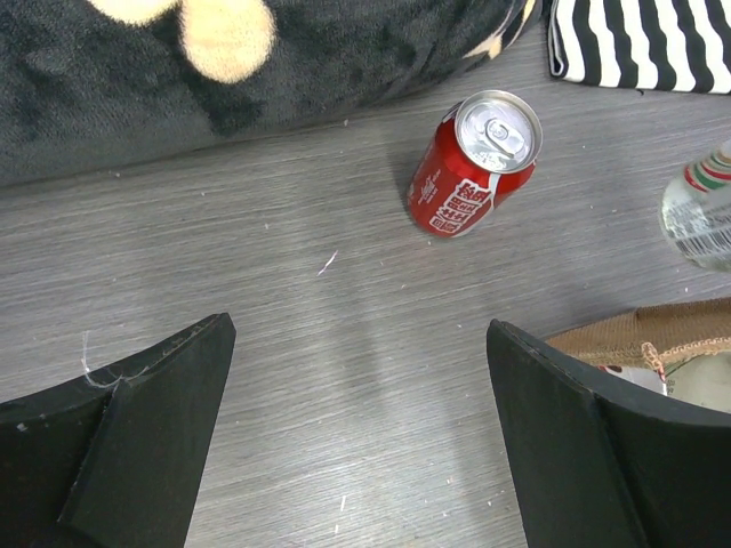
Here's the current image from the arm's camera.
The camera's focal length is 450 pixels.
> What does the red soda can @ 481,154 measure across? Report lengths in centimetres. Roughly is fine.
roughly 6 cm
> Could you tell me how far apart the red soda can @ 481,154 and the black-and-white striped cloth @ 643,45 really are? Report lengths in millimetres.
roughly 299 mm
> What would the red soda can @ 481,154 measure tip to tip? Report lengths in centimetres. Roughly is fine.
roughly 11 cm
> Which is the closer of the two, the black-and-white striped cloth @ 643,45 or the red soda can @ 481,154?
the red soda can
